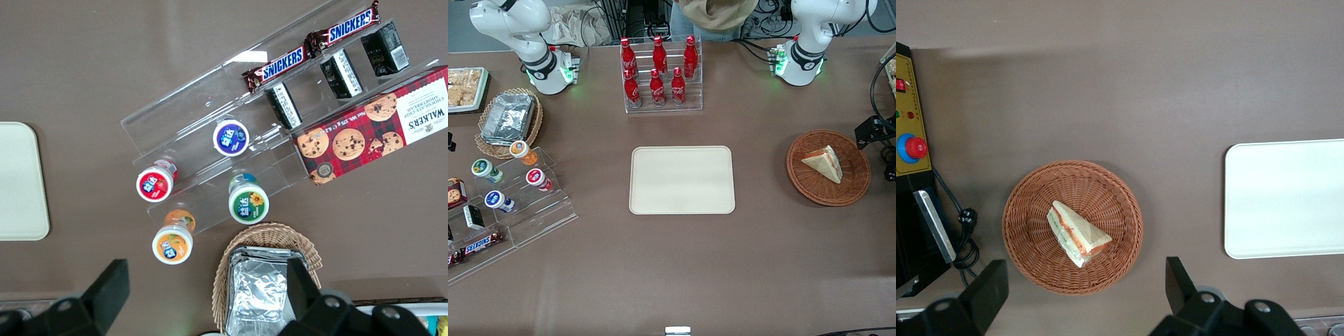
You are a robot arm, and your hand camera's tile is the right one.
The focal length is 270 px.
Would the round reddish-brown wicker basket at (x=1029, y=203) go between two walls 600 mm apart?
Yep.

Estimate the distance between the camera and the sandwich at (x=1077, y=234). I need it in mm. Just the number.
514

Estimate depth: the red button at (x=910, y=139). I need it in mm. Just the number.
534

